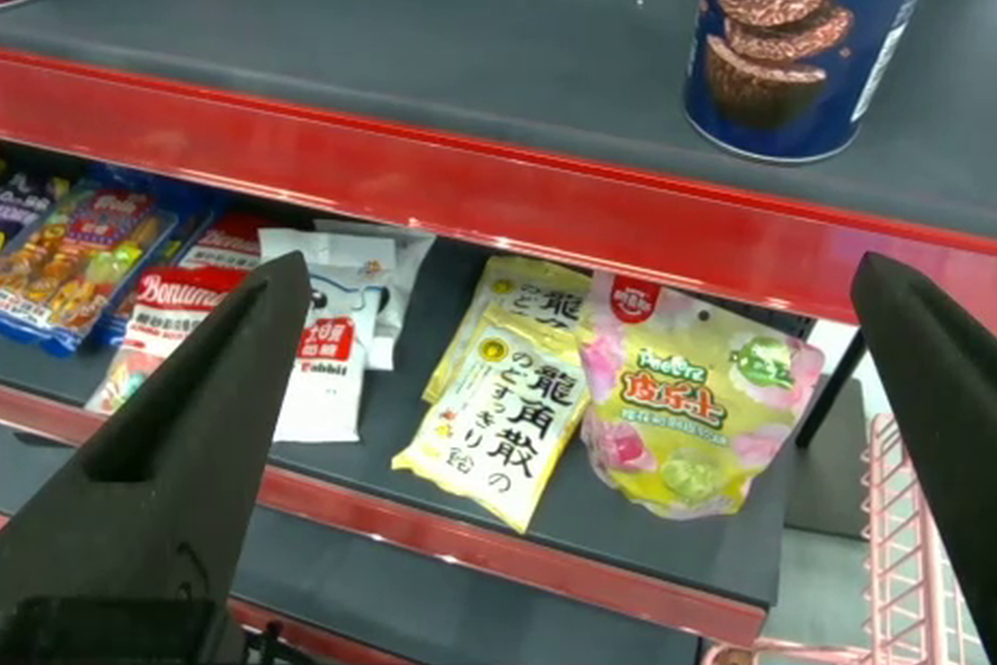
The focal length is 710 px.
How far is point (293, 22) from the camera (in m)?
0.316
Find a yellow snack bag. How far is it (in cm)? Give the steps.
Location: (494, 433)
Edge pixels: (459, 494), (545, 322)
Size in the image = √((545 − 459)² + (494 − 322)²) = 192 px
Physical size ≈ 18.5 cm
Depth = focal length × physical size ÷ size in the image = 710 × 18.5 ÷ 192 = 68.4 cm
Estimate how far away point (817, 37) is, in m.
0.221
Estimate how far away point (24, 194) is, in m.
0.818
